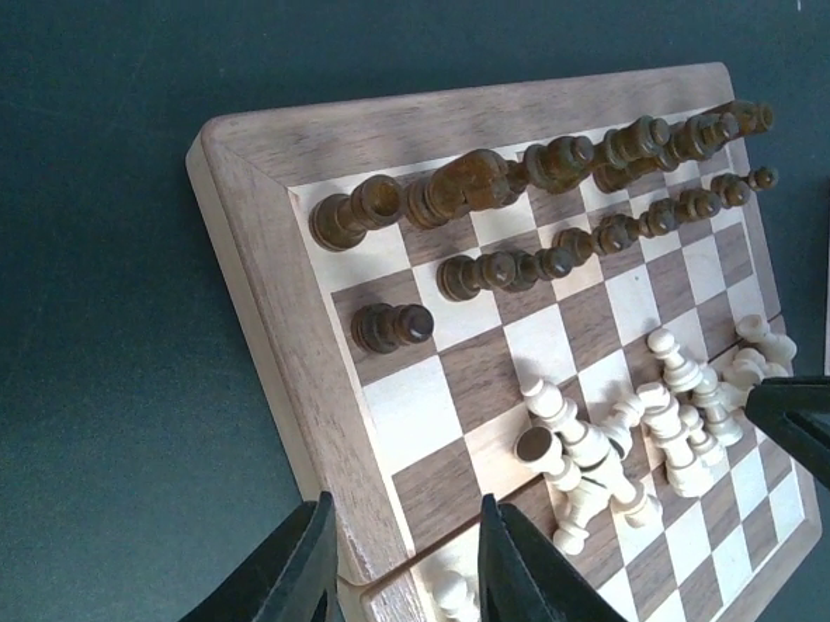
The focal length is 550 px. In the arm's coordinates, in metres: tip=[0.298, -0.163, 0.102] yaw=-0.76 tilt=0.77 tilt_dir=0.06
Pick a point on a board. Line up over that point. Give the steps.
Board: pixel (406, 434)
Spot straight below the gripper: (247, 466)
Offset right in the picture ≈ 0.043 m
Offset up in the picture ≈ 0.011 m
Picture right, in the arm's axes = (cos(yaw), sin(yaw)) = (cos(-0.76), sin(-0.76)) = (0.725, -0.689)
Picture up, in the arm's axes = (-sin(yaw), cos(yaw)) = (0.689, 0.725)
Move = offset right · picture right + offset up · picture up = 0.043 · (0.725, -0.689) + 0.011 · (0.689, 0.725) = (0.039, -0.022) m
Target = tip + move = (0.298, -0.163) + (0.039, -0.022) = (0.337, -0.185) m
Length of the move = √(0.039² + (-0.022)²) = 0.045 m
Lined up to begin with (within 0.02 m)? 0.045 ≥ 0.02, so no
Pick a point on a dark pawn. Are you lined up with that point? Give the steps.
Dark pawn: pixel (384, 329)
Spot straight below the gripper: (247, 466)
Offset right in the picture ≈ 0.025 m
Offset up in the picture ≈ 0.042 m
Picture right, in the arm's axes = (cos(yaw), sin(yaw)) = (cos(-0.76), sin(-0.76)) = (0.725, -0.689)
Picture up, in the arm's axes = (-sin(yaw), cos(yaw)) = (0.689, 0.725)
Move = offset right · picture right + offset up · picture up = 0.025 · (0.725, -0.689) + 0.042 · (0.689, 0.725) = (0.047, 0.013) m
Target = tip + move = (0.298, -0.163) + (0.047, 0.013) = (0.345, -0.150) m
Length of the move = √(0.047² + 0.013²) = 0.049 m
Lined up (within 0.02 m)? 0.049 ≥ 0.02, so no
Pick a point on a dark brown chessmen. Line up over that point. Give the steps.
Dark brown chessmen: pixel (340, 221)
Spot straight below the gripper: (247, 466)
Offset right in the picture ≈ 0.011 m
Offset up in the picture ≈ 0.071 m
Picture right, in the arm's axes = (cos(yaw), sin(yaw)) = (cos(-0.76), sin(-0.76)) = (0.725, -0.689)
Picture up, in the arm's axes = (-sin(yaw), cos(yaw)) = (0.689, 0.725)
Move = offset right · picture right + offset up · picture up = 0.011 · (0.725, -0.689) + 0.071 · (0.689, 0.725) = (0.057, 0.044) m
Target = tip + move = (0.298, -0.163) + (0.057, 0.044) = (0.355, -0.119) m
Length of the move = √(0.057² + 0.044²) = 0.072 m
Lined up to begin with (within 0.02 m)? 0.072 ≥ 0.02, so no
